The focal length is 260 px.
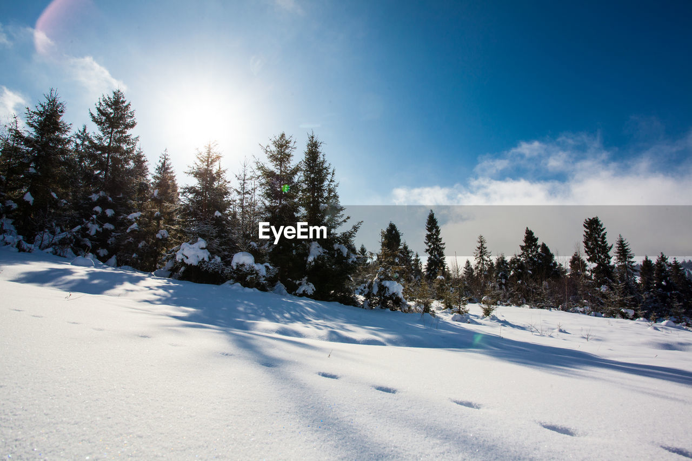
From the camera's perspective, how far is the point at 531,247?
121 ft

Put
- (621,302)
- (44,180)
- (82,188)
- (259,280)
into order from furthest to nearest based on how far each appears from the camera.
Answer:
(621,302)
(82,188)
(44,180)
(259,280)

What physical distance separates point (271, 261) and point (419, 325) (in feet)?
24.7

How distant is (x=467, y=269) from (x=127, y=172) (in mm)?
48149

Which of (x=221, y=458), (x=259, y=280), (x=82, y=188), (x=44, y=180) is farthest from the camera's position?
(x=82, y=188)

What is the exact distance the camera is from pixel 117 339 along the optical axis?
1707 mm

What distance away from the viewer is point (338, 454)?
2.62 feet

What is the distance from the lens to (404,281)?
13.6m

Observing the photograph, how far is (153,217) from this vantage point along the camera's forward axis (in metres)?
15.5

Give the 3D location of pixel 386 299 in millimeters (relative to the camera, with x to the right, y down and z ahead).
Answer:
(1800, 3027, 11336)

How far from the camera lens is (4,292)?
2.78 metres

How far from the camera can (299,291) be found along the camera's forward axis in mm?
11188

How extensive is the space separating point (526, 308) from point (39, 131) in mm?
28893

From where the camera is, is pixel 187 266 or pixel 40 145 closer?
pixel 187 266

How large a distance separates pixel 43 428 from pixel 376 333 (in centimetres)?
388

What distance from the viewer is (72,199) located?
15.1 metres

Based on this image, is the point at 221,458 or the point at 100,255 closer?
the point at 221,458

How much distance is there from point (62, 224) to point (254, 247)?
12082mm

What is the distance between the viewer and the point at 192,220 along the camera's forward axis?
12.2m

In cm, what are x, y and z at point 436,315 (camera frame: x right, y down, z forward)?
(372, 351, 1062)

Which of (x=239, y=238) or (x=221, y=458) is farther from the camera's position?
(x=239, y=238)

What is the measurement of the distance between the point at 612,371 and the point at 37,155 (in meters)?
22.2

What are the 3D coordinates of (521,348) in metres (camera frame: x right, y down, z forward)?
(2.83, 1.90, 4.13)
